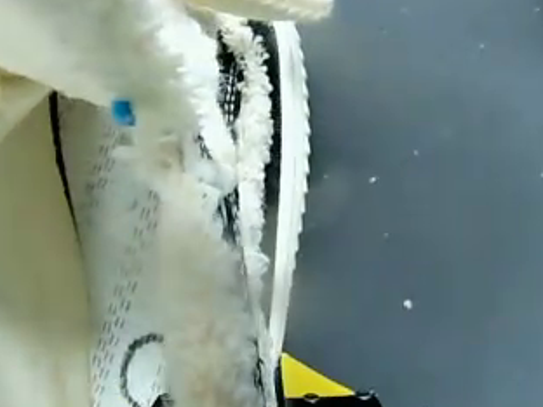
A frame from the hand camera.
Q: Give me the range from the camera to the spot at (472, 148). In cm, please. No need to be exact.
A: 13cm.
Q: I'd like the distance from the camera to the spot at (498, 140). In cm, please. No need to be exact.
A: 13cm.
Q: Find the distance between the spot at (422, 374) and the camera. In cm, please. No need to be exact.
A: 12cm.
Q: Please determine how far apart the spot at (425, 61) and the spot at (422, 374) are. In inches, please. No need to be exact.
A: 5in.
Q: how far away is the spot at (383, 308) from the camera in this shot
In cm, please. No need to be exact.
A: 13cm.
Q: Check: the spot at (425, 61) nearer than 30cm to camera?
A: Yes.
